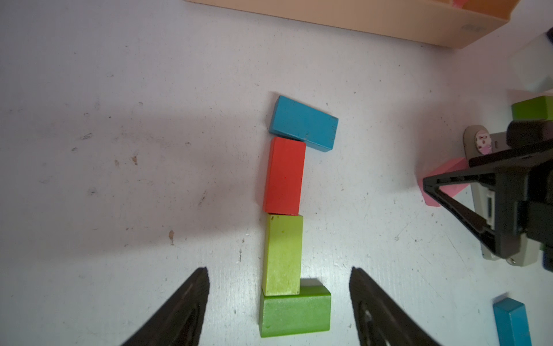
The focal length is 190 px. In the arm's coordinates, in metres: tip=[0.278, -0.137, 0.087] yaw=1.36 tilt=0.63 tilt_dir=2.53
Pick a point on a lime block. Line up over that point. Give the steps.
Lime block: pixel (282, 254)
Where the gripper would land: (254, 243)
Gap right in the picture ≈ 0.022 m
Gap up in the picture ≈ -0.007 m
Picture right, in the arm's axes = (cos(yaw), sin(yaw)) = (cos(1.36), sin(1.36)) = (0.209, 0.978)
Picture up, in the arm's axes = (-sin(yaw), cos(yaw)) = (-0.978, 0.209)
Move = gap right × picture right + gap up × picture up = 0.022 × (0.209, 0.978) + (-0.007) × (-0.978, 0.209) = (0.011, 0.020) m
Goal = tip + move = (0.278, -0.137) + (0.011, 0.020) = (0.289, -0.117) m
Length of the move = √(0.011² + 0.020²) = 0.023 m
Already lined up (within 0.02 m)? 0.023 ≥ 0.02, so no
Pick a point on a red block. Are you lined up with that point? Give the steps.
Red block: pixel (284, 177)
Where the gripper would land: (254, 243)
Gap right in the picture ≈ 0.023 m
Gap up in the picture ≈ 0.052 m
Picture right, in the arm's axes = (cos(yaw), sin(yaw)) = (cos(1.36), sin(1.36)) = (0.209, 0.978)
Picture up, in the arm's axes = (-sin(yaw), cos(yaw)) = (-0.978, 0.209)
Move = gap right × picture right + gap up × picture up = 0.023 × (0.209, 0.978) + 0.052 × (-0.978, 0.209) = (-0.046, 0.033) m
Goal = tip + move = (0.278, -0.137) + (-0.046, 0.033) = (0.232, -0.104) m
Length of the move = √((-0.046)² + 0.033²) = 0.057 m
Lined up (within 0.02 m)? 0.057 ≥ 0.02, so no
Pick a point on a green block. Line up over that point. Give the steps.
Green block: pixel (294, 311)
Where the gripper would land: (254, 243)
Gap right in the picture ≈ 0.032 m
Gap up in the picture ≈ -0.049 m
Picture right, in the arm's axes = (cos(yaw), sin(yaw)) = (cos(1.36), sin(1.36)) = (0.209, 0.978)
Picture up, in the arm's axes = (-sin(yaw), cos(yaw)) = (-0.978, 0.209)
Move = gap right × picture right + gap up × picture up = 0.032 × (0.209, 0.978) + (-0.049) × (-0.978, 0.209) = (0.055, 0.021) m
Goal = tip + move = (0.278, -0.137) + (0.055, 0.021) = (0.333, -0.116) m
Length of the move = √(0.055² + 0.021²) = 0.059 m
Already lined up (within 0.02 m)? 0.059 ≥ 0.02, so no
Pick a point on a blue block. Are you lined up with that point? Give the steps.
Blue block: pixel (304, 122)
Where the gripper would land: (254, 243)
Gap right in the picture ≈ 0.041 m
Gap up in the picture ≈ 0.097 m
Picture right, in the arm's axes = (cos(yaw), sin(yaw)) = (cos(1.36), sin(1.36)) = (0.209, 0.978)
Picture up, in the arm's axes = (-sin(yaw), cos(yaw)) = (-0.978, 0.209)
Move = gap right × picture right + gap up × picture up = 0.041 × (0.209, 0.978) + 0.097 × (-0.978, 0.209) = (-0.086, 0.060) m
Goal = tip + move = (0.278, -0.137) + (-0.086, 0.060) = (0.192, -0.077) m
Length of the move = √((-0.086)² + 0.060²) = 0.105 m
Lined up (within 0.02 m)? 0.105 ≥ 0.02, so no
